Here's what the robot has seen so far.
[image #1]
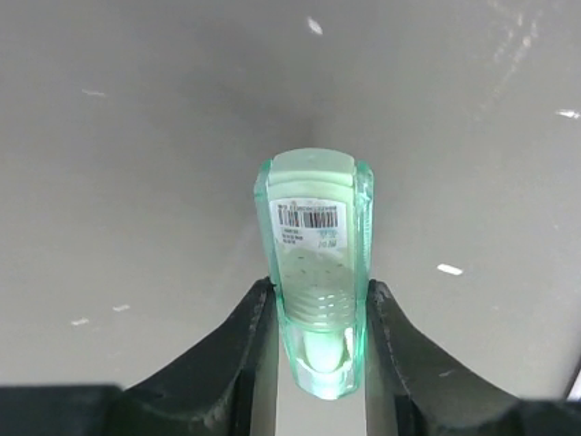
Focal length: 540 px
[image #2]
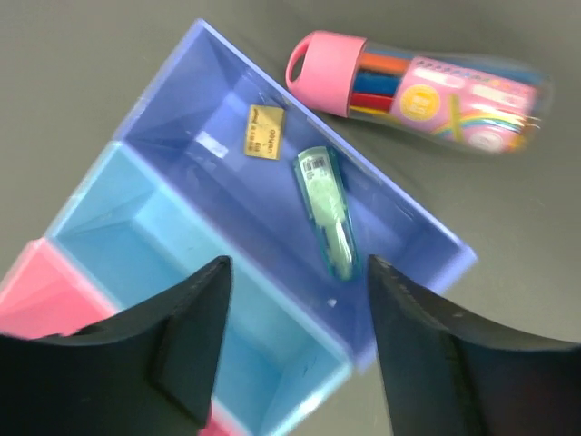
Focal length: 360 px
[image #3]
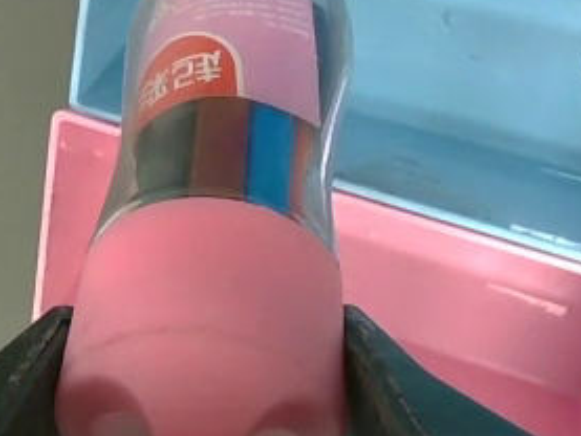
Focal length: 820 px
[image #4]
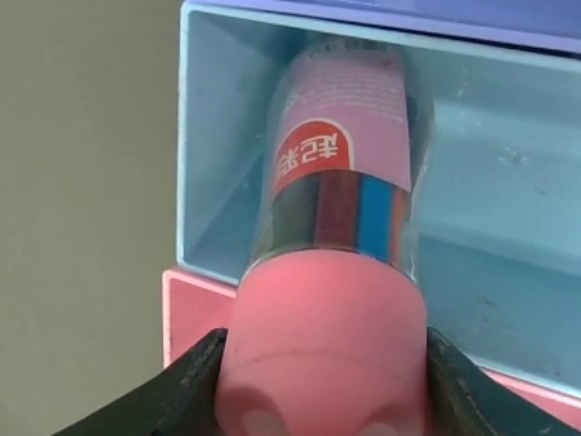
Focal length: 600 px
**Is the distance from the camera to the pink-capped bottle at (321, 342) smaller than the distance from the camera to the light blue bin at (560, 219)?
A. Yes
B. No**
A.

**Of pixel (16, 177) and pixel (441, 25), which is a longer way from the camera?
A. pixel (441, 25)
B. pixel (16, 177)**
B.

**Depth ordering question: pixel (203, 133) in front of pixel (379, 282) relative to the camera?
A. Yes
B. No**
B.

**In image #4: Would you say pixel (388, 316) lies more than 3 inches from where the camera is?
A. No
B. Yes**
B.

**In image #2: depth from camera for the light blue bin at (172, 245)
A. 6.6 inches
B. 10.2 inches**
B.

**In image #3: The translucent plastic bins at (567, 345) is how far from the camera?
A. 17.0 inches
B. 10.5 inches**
B.

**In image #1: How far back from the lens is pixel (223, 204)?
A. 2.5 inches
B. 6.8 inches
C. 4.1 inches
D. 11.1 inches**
B.

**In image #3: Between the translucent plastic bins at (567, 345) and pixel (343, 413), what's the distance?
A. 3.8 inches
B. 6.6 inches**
B.

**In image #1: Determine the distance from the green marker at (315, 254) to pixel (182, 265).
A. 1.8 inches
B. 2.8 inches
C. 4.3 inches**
B.

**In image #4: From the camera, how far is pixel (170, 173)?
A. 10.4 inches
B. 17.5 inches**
A.

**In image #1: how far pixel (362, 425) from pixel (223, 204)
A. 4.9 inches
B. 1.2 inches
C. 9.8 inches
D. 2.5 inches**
A.

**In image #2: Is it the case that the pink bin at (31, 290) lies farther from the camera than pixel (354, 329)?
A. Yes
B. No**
A.

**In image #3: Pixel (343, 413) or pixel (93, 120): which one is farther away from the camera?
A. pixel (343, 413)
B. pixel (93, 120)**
B.

